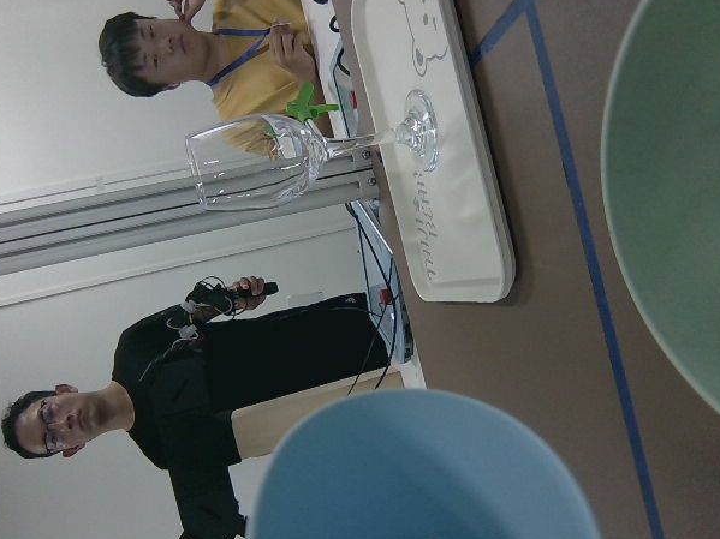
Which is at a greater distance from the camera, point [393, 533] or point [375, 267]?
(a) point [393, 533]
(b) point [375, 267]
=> (b)
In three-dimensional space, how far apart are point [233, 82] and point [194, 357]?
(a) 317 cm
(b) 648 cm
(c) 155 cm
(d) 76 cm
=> (d)
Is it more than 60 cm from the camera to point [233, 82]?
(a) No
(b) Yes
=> (b)
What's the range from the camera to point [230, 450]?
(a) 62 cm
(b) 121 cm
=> (b)
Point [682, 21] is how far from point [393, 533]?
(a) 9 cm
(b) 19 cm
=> (b)
